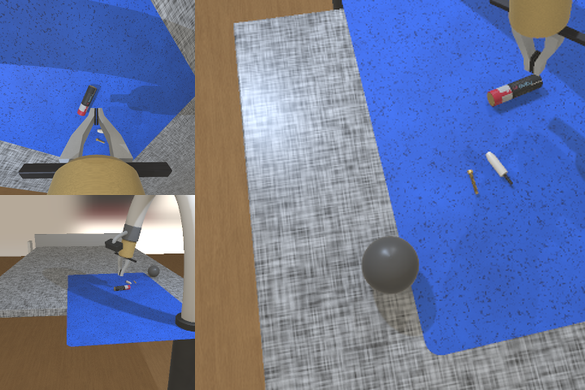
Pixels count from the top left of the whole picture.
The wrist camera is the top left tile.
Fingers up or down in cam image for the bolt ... down
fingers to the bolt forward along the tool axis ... 4.4 centimeters
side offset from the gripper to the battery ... left by 1.9 centimeters
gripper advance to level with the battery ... 3.8 centimeters
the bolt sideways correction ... right by 0.9 centimeters
